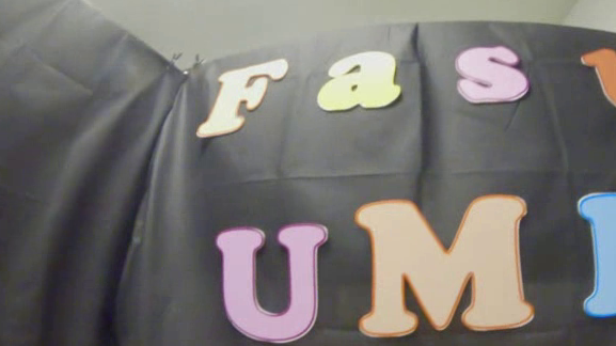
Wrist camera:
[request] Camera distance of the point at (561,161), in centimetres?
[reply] It's roughly 62.1 centimetres from the lens.
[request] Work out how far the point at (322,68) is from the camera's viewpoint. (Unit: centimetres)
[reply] That's 103.6 centimetres.
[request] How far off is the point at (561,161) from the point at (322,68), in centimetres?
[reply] It's about 72.7 centimetres.
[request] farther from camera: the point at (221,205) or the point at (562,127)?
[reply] The farther one is the point at (221,205).
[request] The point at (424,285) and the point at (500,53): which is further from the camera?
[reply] Probably the point at (500,53).
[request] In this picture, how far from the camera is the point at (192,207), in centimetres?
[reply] 92.7 centimetres from the camera.
